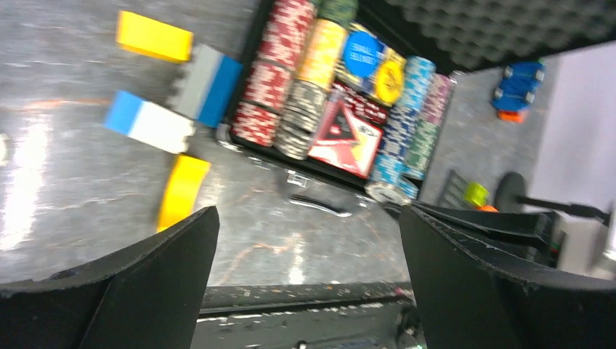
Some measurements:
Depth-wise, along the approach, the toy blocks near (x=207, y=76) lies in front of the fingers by 163 millimetres.
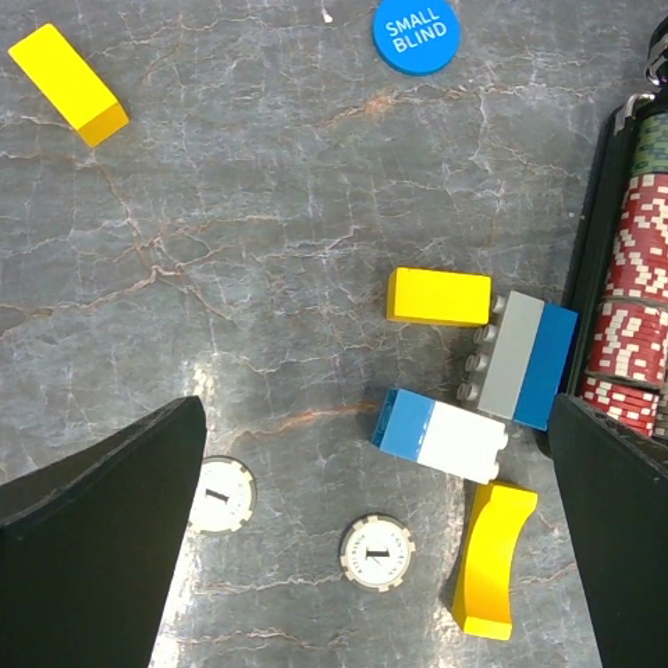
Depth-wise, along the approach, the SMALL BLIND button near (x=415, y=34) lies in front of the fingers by 267 millimetres.
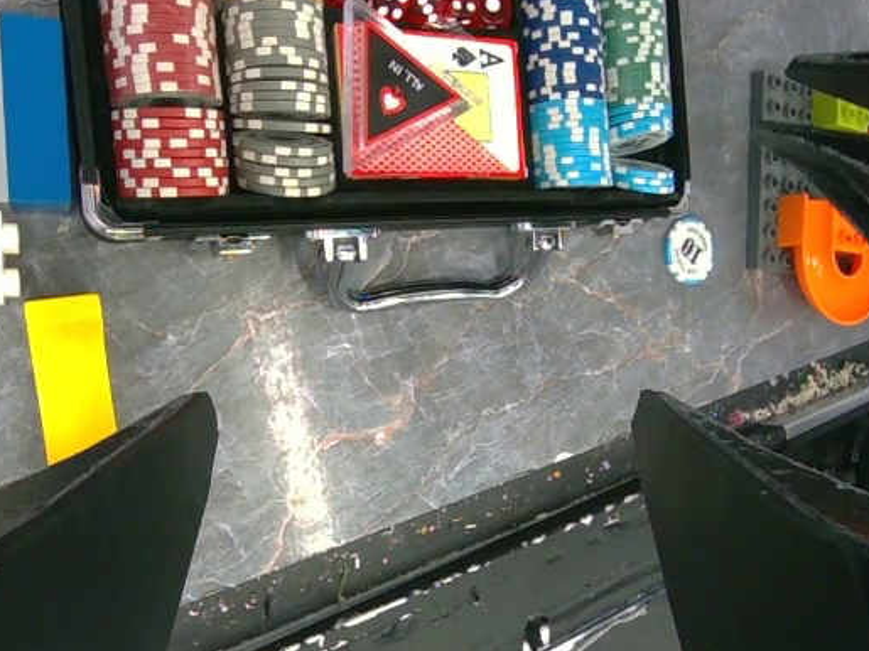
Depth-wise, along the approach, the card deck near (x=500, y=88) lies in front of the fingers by 219 millimetres.
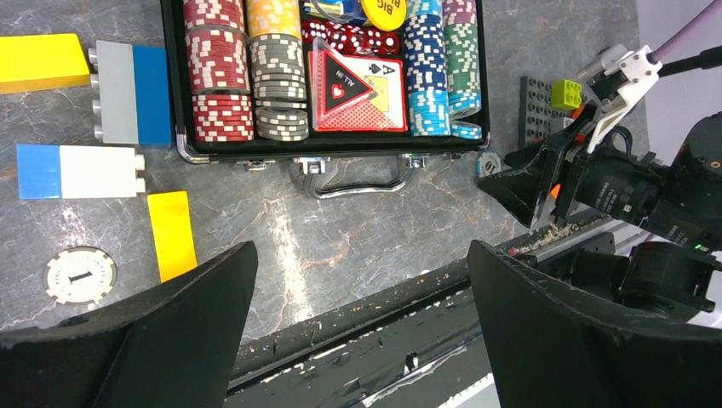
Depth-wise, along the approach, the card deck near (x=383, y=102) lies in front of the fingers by 201 millimetres.
